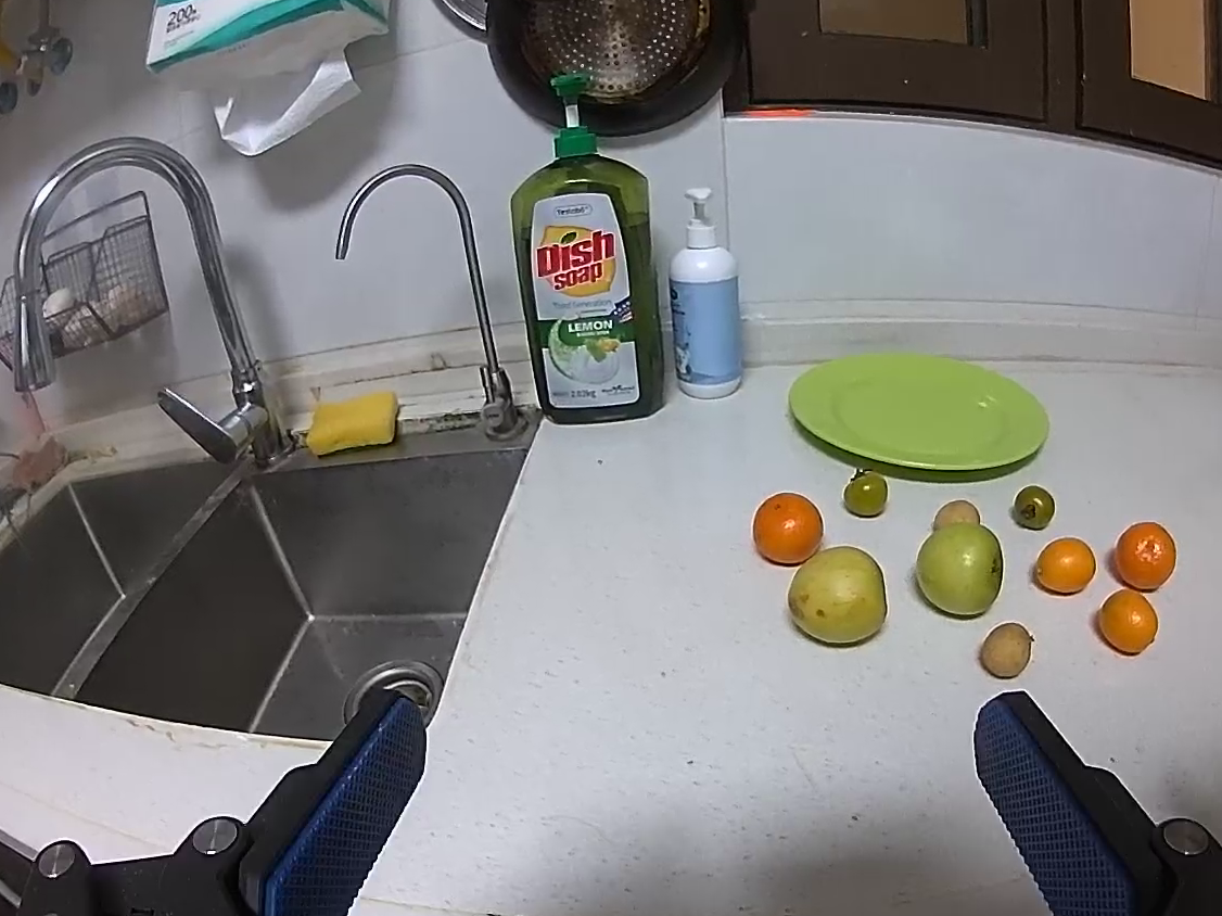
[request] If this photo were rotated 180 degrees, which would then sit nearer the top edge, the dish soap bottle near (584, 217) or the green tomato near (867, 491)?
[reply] the green tomato
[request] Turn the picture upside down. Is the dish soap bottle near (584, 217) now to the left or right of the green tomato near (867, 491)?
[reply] right
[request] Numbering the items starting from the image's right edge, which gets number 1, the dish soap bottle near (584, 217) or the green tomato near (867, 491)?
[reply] the green tomato
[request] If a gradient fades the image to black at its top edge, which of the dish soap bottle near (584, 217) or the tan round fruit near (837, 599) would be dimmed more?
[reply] the dish soap bottle
